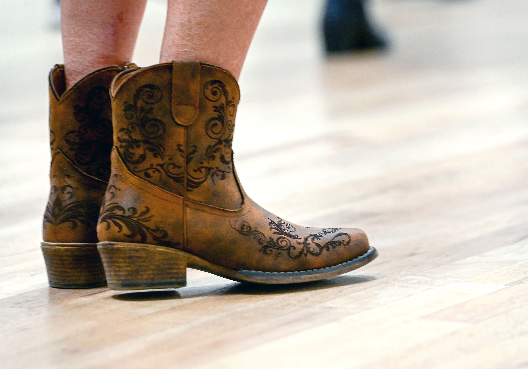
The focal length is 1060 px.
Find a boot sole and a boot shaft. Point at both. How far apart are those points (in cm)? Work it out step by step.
Boot sole: pixel (177, 261), depth ≈ 108.3 cm
Boot shaft: pixel (78, 155), depth ≈ 114.0 cm
Offset across the image ≈ 15.5 cm
Depth offset = 114.0 - 108.3 = 5.7 cm
Straight-line distance = √(offset across the image² + depth offset²) = √(15.5² + 5.7²) = 16.5 cm
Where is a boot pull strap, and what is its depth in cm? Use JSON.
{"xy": [185, 92], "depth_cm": 106.8}
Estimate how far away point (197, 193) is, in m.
1.091
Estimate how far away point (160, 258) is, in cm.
107.7
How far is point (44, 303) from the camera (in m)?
1.107
